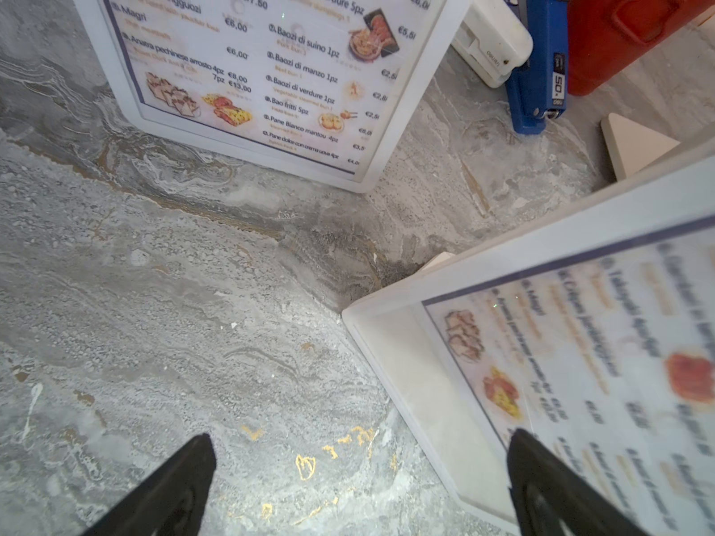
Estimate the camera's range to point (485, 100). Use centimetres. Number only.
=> 28.1
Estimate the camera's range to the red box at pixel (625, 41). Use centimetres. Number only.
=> 25.4
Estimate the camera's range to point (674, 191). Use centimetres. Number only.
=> 8.0
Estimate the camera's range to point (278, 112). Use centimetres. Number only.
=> 17.8
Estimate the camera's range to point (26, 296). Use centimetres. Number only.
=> 17.3
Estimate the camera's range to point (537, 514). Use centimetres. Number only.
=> 7.9
